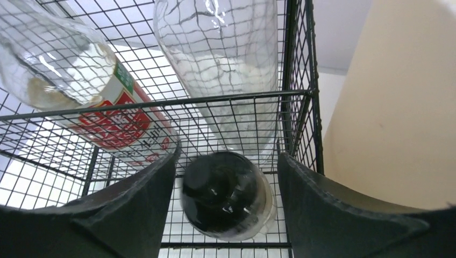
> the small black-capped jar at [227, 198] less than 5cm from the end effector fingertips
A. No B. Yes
B
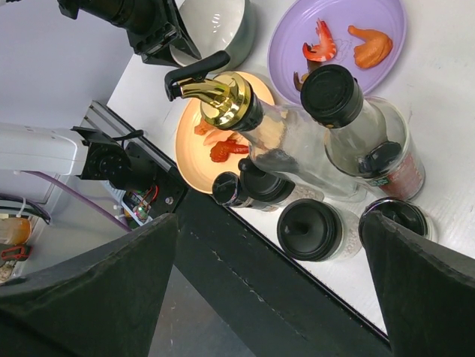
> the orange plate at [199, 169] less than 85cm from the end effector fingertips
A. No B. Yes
B
